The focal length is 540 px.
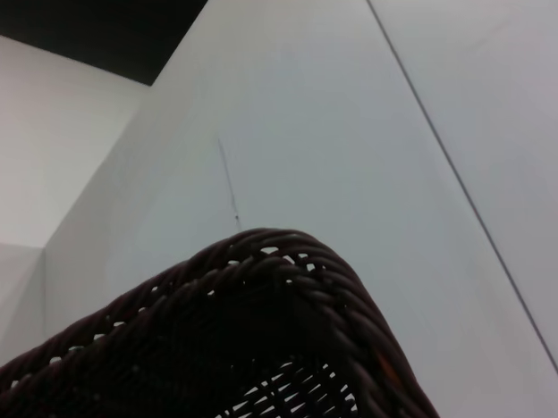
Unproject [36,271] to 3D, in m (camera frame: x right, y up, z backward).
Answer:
(-0.622, -0.159, -1.408)

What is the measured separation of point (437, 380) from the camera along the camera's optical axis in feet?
1.81

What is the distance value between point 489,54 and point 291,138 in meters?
0.31

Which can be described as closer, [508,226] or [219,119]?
[508,226]

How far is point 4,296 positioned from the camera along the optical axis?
4.309 feet

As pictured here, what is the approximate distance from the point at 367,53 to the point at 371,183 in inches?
7.09

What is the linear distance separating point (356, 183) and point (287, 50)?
29.1 centimetres

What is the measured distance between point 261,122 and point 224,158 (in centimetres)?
10.7

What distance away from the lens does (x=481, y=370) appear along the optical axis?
52.1cm

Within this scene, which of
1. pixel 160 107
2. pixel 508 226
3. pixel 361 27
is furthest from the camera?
pixel 160 107

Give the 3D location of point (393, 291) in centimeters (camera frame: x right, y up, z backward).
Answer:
(13.0, -9.4, -61.3)

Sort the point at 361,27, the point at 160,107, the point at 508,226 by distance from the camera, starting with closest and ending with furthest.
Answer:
the point at 508,226 → the point at 361,27 → the point at 160,107

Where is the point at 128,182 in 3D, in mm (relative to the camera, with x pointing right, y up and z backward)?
(-341, 60, -1234)

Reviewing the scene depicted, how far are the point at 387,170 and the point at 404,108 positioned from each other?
7.7cm

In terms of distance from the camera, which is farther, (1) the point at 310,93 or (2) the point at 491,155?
(1) the point at 310,93

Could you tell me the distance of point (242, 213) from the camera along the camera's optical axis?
2.826 feet

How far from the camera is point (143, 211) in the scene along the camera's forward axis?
1.13m

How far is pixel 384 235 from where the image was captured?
0.64 metres

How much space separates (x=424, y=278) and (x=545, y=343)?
0.457 ft

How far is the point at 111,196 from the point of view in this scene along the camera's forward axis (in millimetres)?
1288

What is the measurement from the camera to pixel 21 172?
156.6 cm

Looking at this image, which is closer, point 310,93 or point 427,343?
point 427,343

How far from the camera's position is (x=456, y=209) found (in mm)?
572
